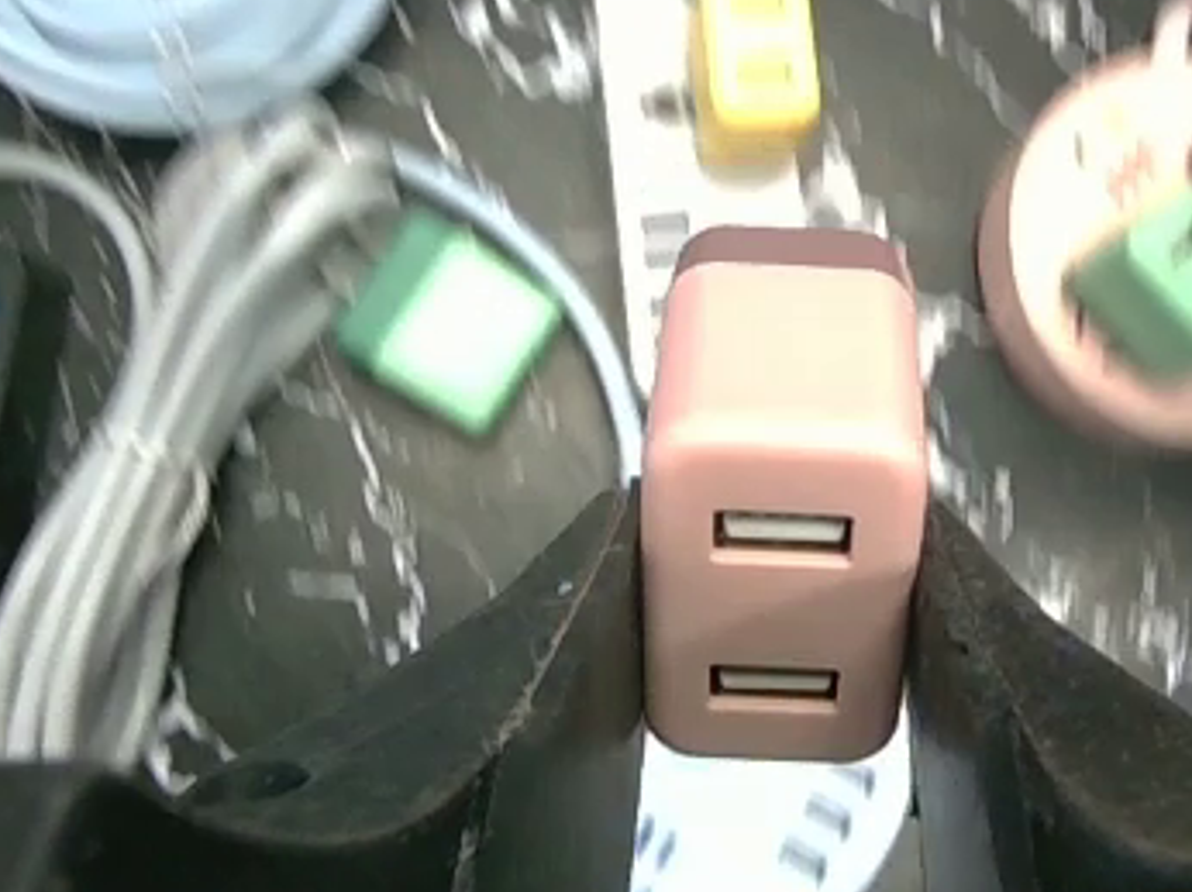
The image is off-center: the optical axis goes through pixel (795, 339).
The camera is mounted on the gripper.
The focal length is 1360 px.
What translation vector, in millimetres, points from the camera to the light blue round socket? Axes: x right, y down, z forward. [-10, 127, 327]
